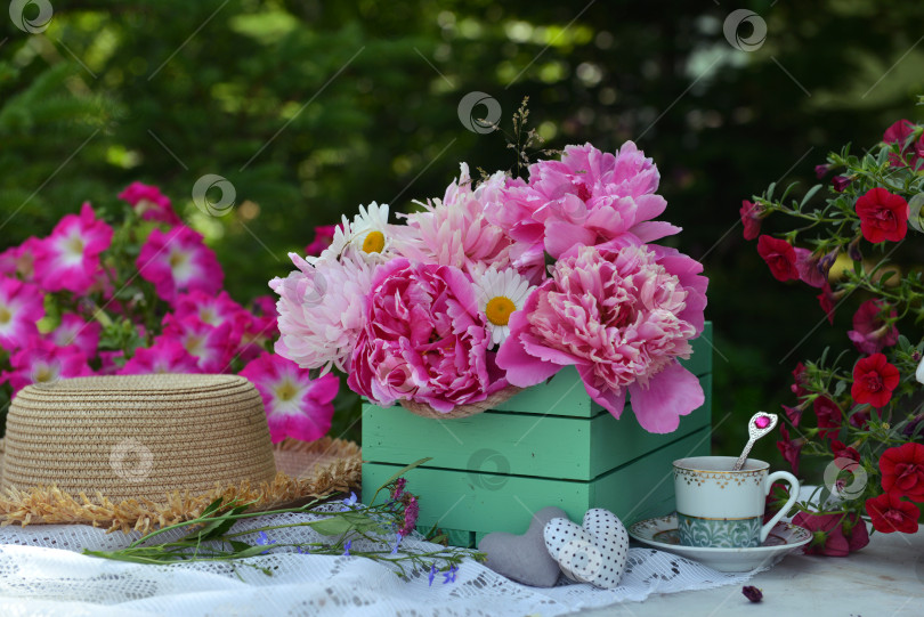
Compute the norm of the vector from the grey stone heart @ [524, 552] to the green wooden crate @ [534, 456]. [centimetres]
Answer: 8.2 centimeters
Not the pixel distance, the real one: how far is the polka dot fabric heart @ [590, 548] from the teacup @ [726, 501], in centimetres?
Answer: 12.2 centimeters
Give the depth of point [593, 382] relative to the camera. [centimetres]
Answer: 109.6 centimeters
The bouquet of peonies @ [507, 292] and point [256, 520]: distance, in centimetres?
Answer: 26.3 centimeters
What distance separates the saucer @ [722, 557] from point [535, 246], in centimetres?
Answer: 27.4 centimeters
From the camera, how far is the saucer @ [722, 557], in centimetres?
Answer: 111.7 centimeters
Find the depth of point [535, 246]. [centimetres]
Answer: 112.8 centimeters
